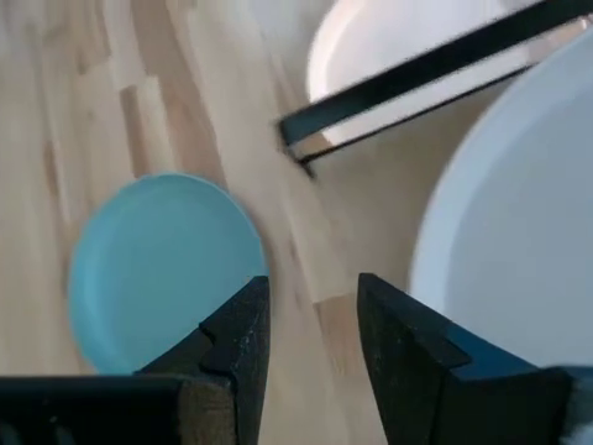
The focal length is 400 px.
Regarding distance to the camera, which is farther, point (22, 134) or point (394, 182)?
point (22, 134)

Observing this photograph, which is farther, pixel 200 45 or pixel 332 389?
pixel 200 45

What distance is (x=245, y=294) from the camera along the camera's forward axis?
0.090 meters

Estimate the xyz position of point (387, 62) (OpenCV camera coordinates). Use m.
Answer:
(0.071, -0.127, 0.320)

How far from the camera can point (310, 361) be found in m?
0.304

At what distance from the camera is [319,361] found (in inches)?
11.90

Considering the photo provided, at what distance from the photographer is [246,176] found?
34.0 cm

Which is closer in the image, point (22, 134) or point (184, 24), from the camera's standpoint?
point (184, 24)

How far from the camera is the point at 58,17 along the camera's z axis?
1.403 ft

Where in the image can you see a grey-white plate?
[554, 223]

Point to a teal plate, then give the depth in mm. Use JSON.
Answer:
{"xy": [164, 267], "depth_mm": 345}

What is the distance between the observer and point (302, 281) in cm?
31.4

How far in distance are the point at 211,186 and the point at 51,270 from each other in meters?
0.194

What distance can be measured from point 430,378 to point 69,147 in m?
0.428

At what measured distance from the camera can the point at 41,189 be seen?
15.66 inches

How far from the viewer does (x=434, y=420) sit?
0.215 feet

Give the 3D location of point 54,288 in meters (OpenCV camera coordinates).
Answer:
(-0.234, 0.064, 0.376)

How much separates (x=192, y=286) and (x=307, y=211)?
11.6 centimetres

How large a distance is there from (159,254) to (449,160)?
24.8 cm
